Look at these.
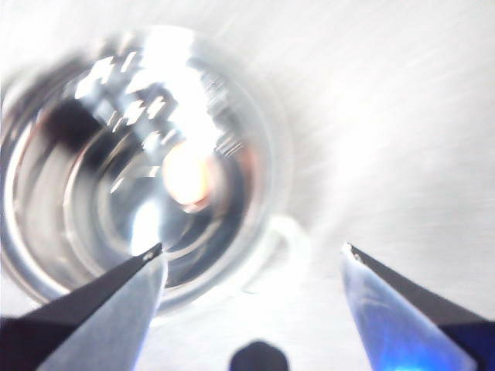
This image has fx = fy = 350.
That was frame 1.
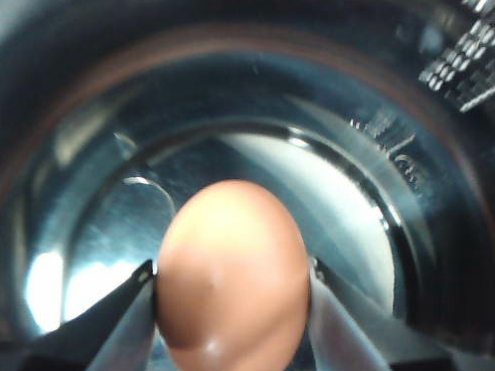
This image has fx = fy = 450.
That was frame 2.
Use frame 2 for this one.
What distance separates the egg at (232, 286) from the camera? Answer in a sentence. It's about 10.2 cm away.
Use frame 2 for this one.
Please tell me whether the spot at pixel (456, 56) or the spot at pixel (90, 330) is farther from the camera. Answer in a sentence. I think the spot at pixel (456, 56).
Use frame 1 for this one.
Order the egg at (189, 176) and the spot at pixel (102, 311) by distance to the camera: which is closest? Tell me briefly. The spot at pixel (102, 311), by the look of it.
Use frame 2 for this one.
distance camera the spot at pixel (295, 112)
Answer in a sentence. The spot at pixel (295, 112) sits about 17.6 cm away.
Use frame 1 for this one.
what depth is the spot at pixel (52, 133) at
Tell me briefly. Approximately 30.5 cm.
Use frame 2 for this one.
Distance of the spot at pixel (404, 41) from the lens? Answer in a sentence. It's about 13.5 cm away.
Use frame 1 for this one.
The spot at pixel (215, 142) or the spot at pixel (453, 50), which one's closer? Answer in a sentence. The closer one is the spot at pixel (215, 142).
